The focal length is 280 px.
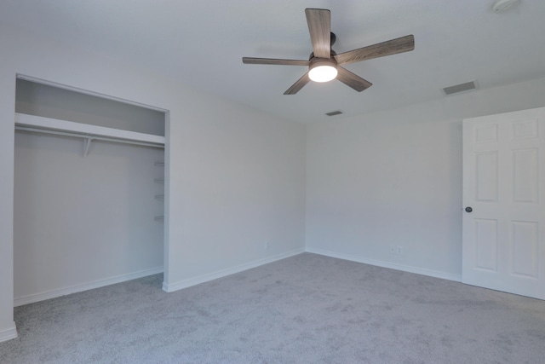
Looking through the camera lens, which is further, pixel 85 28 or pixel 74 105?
pixel 74 105

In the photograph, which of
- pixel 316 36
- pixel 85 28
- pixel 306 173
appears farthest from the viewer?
pixel 306 173

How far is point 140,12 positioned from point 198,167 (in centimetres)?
180

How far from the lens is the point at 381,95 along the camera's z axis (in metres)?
3.63

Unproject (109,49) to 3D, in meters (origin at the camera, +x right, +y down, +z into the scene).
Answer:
(-1.52, -1.23, 2.56)

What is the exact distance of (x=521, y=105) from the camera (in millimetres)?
3207

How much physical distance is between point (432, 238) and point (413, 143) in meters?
1.35

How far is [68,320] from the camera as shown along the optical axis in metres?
2.43

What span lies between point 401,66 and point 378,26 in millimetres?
815

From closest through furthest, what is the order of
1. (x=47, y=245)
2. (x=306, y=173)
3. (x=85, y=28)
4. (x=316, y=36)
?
(x=316, y=36), (x=85, y=28), (x=47, y=245), (x=306, y=173)

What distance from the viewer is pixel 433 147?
12.5 ft

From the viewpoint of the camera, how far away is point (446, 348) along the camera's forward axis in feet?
6.75

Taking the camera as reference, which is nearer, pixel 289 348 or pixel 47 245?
pixel 289 348

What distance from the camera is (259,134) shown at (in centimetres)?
434

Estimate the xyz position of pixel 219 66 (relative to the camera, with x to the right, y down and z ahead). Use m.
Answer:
(-0.55, -1.19, 2.86)

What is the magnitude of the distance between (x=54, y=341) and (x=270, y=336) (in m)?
1.65

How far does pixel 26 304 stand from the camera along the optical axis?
2713 millimetres

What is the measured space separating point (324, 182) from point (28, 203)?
4062 millimetres

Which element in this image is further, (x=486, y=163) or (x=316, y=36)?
(x=486, y=163)

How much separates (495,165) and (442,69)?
1350mm

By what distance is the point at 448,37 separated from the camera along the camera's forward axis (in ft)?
7.49

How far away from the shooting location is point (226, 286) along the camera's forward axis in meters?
3.35

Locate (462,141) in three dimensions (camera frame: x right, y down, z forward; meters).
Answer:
(2.40, -0.52, 3.47)
